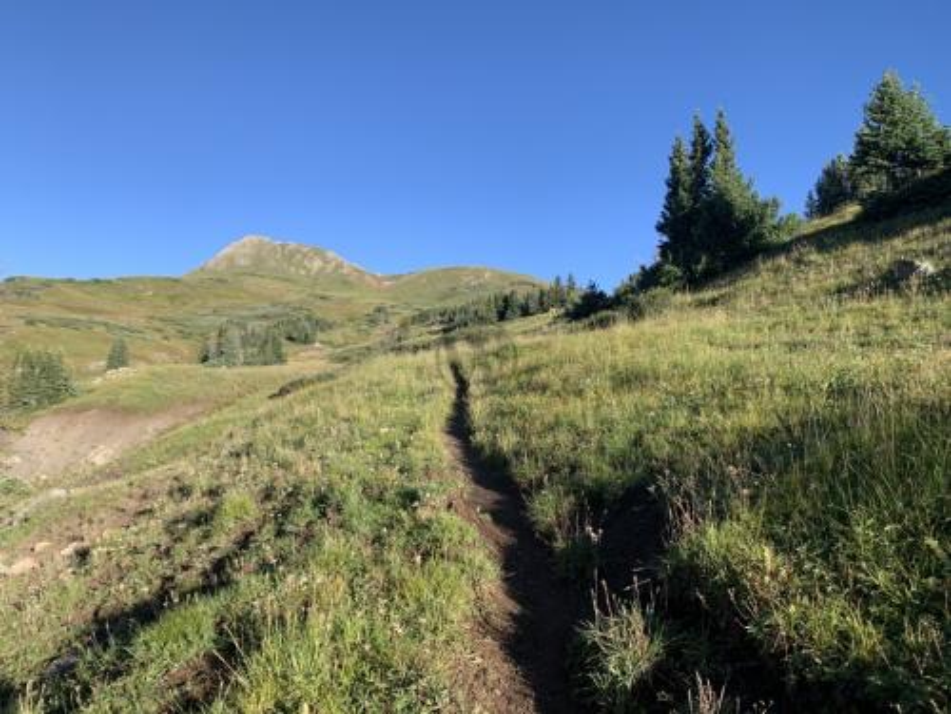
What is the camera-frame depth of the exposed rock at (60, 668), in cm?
604.7
